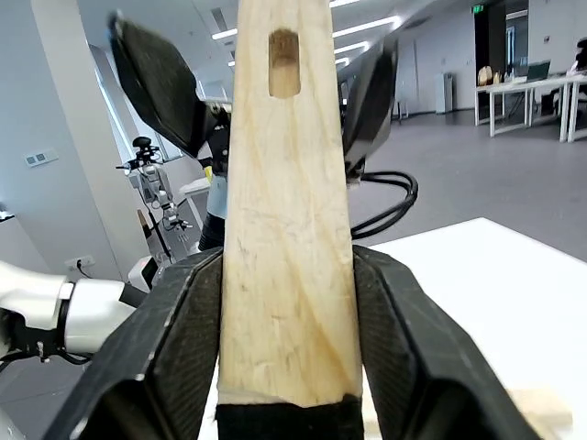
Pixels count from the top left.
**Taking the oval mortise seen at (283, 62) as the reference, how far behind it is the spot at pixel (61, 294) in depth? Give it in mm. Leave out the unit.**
160

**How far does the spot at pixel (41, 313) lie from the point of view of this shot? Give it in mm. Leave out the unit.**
254

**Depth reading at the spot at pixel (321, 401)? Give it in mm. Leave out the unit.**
72

